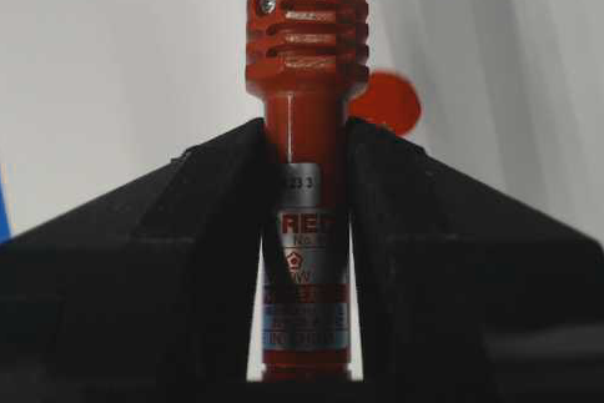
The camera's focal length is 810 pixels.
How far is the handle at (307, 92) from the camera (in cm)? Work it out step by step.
True span ~ 2.0 cm
Edges: (253, 92), (357, 92)
Span in the image = 357 - 253 = 104 px
Depth = focal length * true span / span in the image = 810 * 2.0 / 104 = 15.6 cm
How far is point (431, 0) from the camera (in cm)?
20.9
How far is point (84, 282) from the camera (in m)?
0.08
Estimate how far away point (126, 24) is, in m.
0.23
